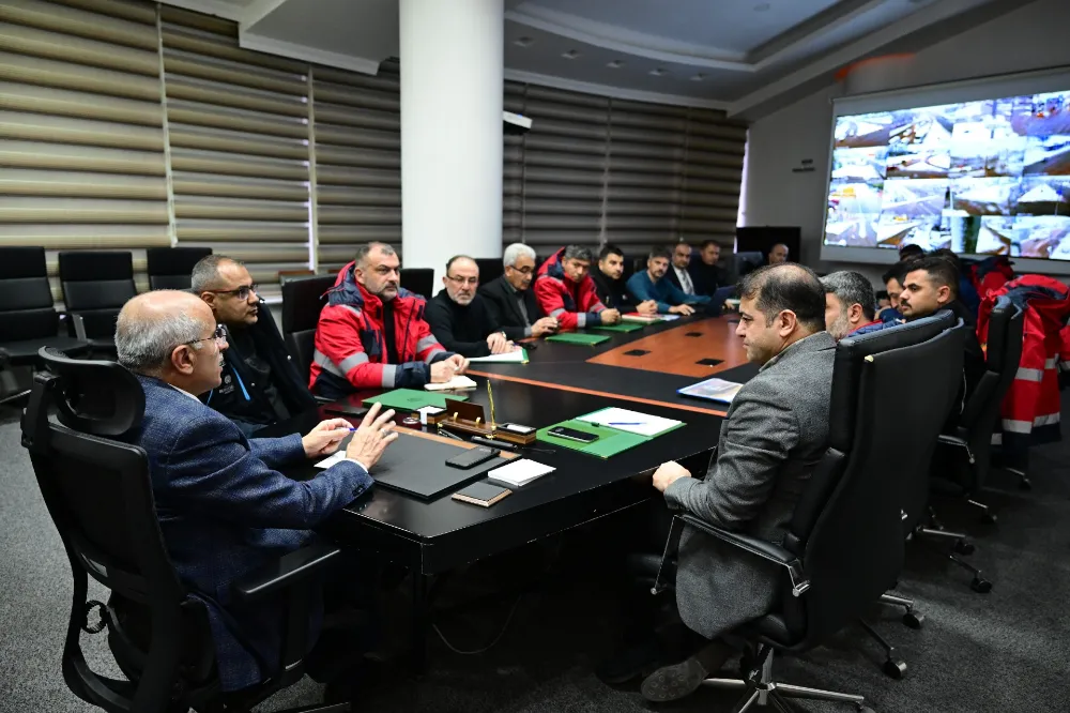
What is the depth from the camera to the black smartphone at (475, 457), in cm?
193.0
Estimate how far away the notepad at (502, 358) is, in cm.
346.1
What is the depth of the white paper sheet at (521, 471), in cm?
184.4
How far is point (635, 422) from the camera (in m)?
2.35
